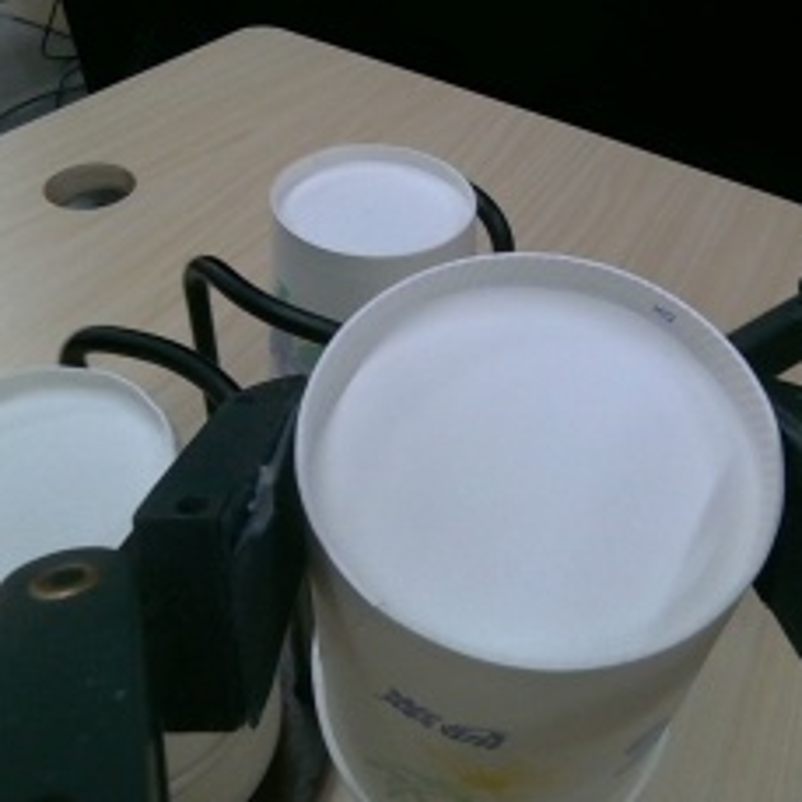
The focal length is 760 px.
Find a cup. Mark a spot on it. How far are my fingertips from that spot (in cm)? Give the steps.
Where the fingertips would meet: at (517, 425), depth: about 11.2 cm
Cup: at (537, 457), depth: about 8.3 cm
Ahead = object depth - fingertip depth = 8.3 - 11.2 = -2.9 cm
Right of the fingertips: about -0.1 cm
Down from the fingertips: about 0.2 cm
Total distance = sqrt(ahead^2 + right^2 + down^2) = sqrt((-2.9)^2 + (-0.1)^2 + 0.2^2) = 2.9 cm
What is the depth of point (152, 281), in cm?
37.9
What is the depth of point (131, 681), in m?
0.055
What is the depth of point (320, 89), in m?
0.544
